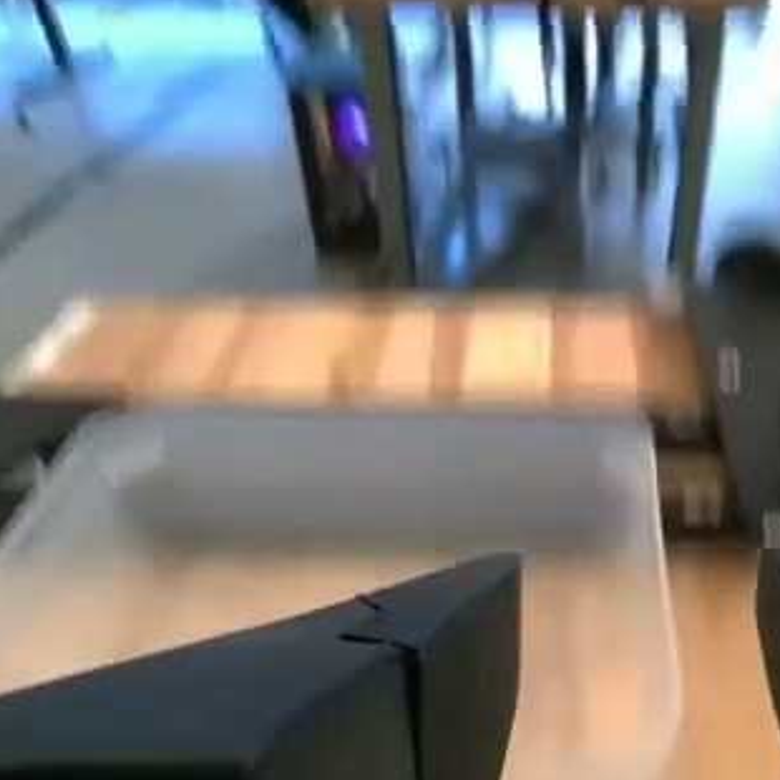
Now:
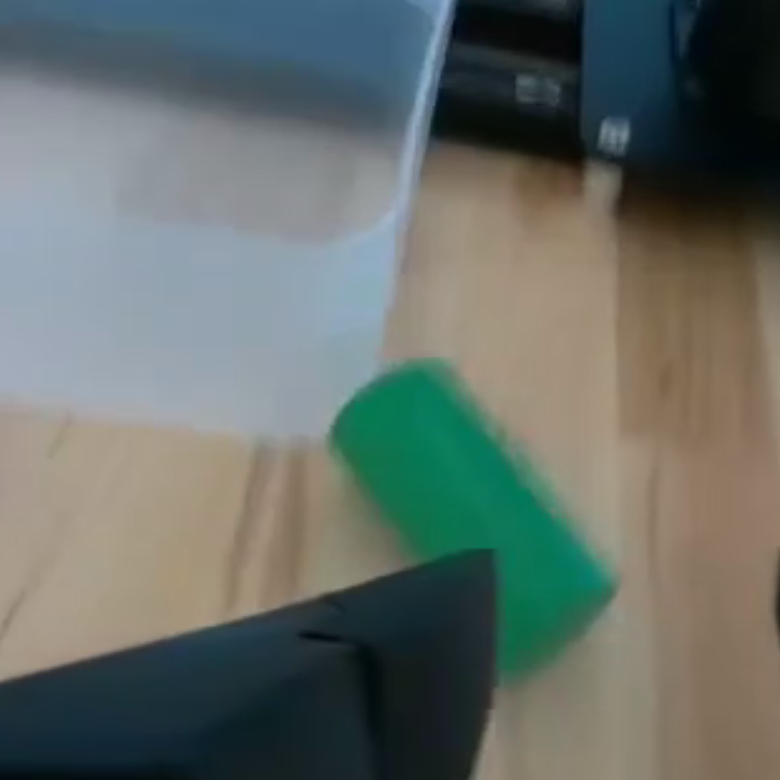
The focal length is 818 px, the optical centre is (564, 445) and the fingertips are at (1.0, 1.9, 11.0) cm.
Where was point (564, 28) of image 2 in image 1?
[704, 443]
